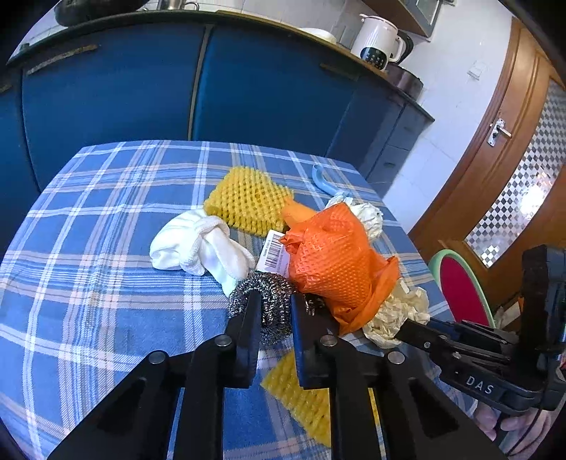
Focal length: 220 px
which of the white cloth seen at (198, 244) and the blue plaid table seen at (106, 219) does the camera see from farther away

blue plaid table

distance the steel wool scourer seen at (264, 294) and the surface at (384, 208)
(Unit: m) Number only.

0.302

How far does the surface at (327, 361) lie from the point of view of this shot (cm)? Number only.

7.3

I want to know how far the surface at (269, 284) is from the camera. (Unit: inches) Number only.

5.0

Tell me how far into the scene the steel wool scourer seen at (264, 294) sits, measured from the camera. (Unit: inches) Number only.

4.8

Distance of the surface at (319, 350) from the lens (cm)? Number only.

7.7

